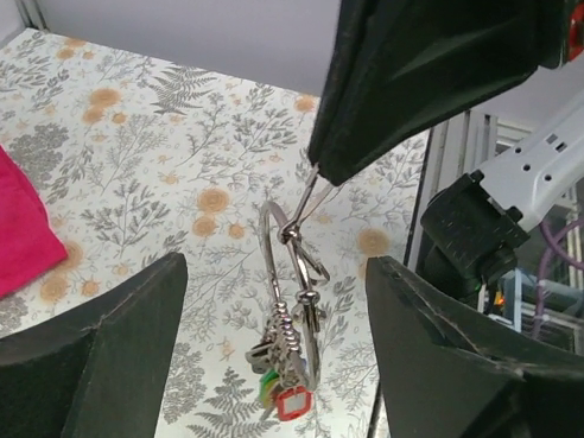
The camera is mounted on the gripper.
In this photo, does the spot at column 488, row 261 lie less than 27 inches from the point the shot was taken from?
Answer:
yes
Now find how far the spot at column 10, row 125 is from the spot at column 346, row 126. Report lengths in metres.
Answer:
about 0.653 metres
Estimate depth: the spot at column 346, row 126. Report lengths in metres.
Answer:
about 0.148 metres
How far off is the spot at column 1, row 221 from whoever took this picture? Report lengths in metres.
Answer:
about 0.520 metres
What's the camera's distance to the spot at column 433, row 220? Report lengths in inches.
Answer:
about 16.8 inches
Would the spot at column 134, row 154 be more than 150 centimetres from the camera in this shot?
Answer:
no
